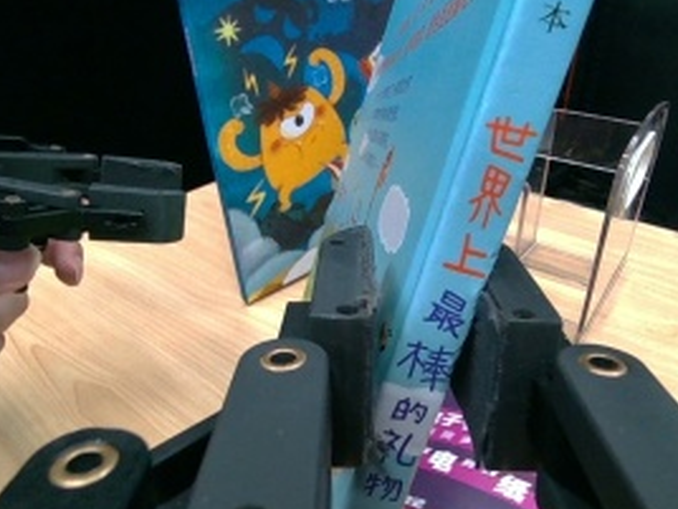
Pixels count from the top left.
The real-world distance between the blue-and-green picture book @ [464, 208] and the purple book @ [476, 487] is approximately 187mm.
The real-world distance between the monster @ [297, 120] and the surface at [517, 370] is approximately 354mm.
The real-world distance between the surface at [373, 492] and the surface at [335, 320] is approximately 36mm.
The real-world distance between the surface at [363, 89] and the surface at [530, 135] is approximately 385mm.
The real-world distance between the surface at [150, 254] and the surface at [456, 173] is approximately 461mm.
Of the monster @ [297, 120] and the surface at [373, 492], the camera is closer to the surface at [373, 492].
